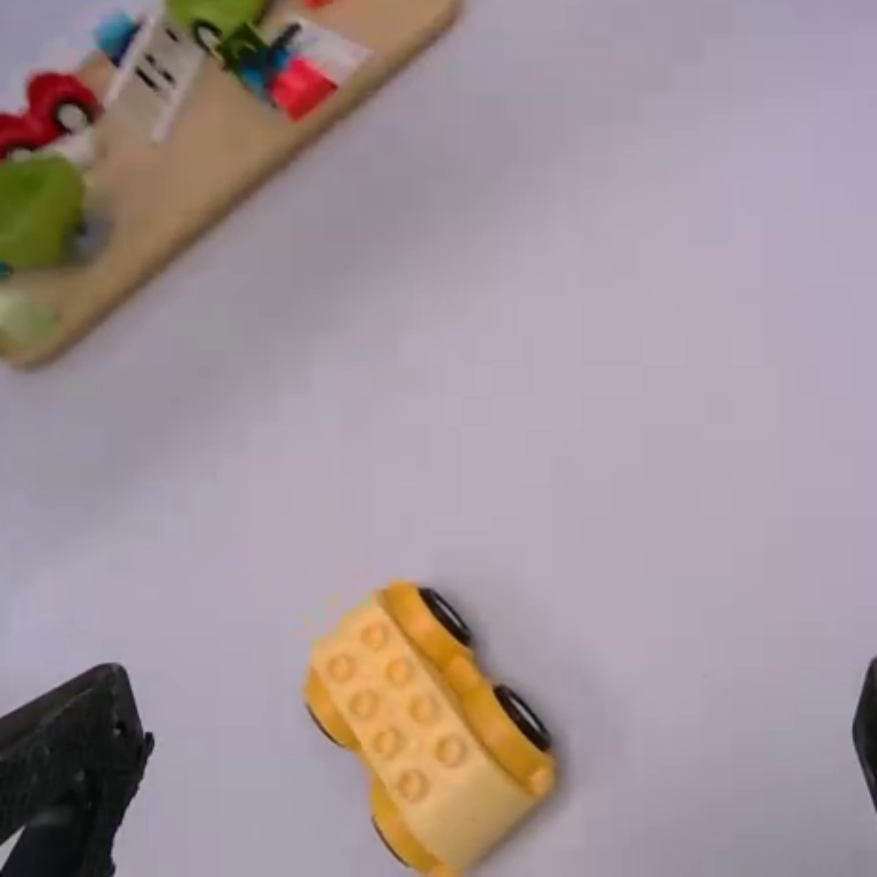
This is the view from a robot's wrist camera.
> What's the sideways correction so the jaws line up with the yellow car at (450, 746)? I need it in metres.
0.014m left.
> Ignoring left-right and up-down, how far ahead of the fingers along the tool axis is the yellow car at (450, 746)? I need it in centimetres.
9.4cm.
